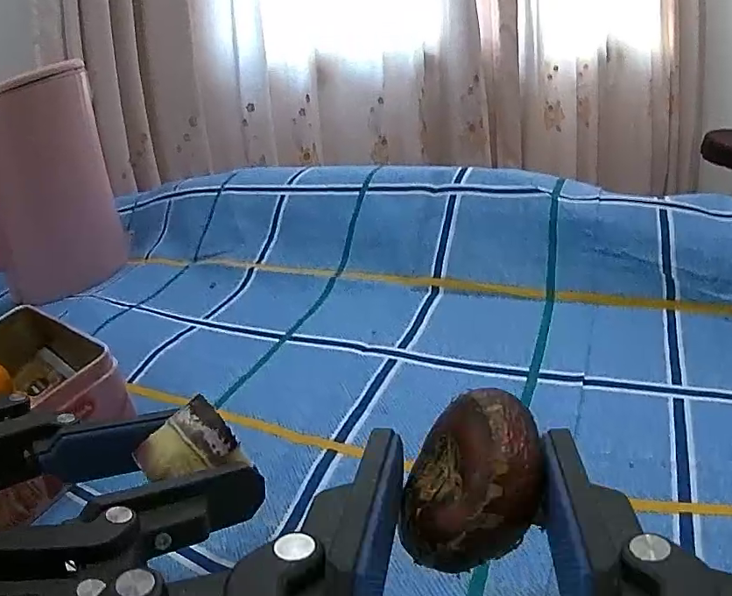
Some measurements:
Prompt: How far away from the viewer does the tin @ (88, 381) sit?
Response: 24.4 centimeters.

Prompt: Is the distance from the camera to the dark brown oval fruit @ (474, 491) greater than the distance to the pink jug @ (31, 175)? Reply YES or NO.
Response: NO.

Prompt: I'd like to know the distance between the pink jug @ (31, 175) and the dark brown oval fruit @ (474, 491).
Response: 48.8 centimeters.

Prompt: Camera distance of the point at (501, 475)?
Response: 9.7 centimeters.

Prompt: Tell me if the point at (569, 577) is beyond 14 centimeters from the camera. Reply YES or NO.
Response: NO.

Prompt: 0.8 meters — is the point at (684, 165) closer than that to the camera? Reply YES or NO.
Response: NO.

